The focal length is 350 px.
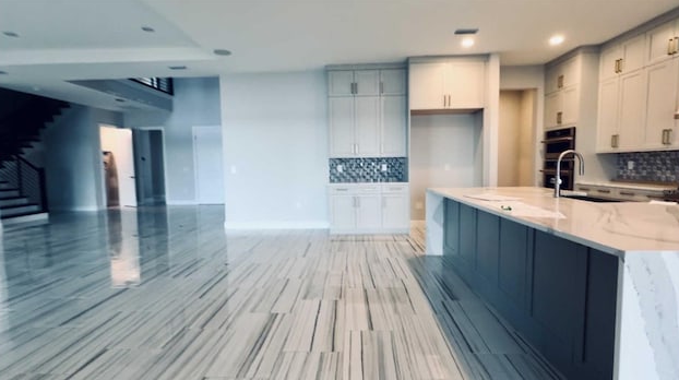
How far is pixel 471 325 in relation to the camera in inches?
97.3

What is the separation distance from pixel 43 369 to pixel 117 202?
383 inches

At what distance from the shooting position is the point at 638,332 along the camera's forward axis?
125cm

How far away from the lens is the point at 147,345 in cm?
230

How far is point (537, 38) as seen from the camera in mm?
4440

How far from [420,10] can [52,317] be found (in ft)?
14.0

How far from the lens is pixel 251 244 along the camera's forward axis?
200 inches

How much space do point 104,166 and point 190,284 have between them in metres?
7.95

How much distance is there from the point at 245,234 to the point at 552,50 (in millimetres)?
5360

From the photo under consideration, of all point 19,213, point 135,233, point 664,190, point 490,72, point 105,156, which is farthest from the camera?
point 105,156

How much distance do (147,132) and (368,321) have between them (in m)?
11.1

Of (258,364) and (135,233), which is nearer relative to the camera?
(258,364)

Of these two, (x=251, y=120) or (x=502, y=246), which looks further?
(x=251, y=120)

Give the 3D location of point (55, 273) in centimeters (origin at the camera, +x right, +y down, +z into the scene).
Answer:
(-309, 91, 381)

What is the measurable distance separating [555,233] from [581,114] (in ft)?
13.9

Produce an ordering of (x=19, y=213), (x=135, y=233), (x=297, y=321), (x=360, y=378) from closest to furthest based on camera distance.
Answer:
(x=360, y=378), (x=297, y=321), (x=135, y=233), (x=19, y=213)

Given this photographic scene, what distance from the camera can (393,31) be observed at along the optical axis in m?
4.17

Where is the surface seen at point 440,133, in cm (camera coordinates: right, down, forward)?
(173, -96, 600)

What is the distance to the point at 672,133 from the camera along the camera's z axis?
12.3 ft

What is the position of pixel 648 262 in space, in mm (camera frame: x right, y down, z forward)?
(1085, 255, 1224)

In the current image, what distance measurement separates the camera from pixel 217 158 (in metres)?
9.76

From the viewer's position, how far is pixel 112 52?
5126mm
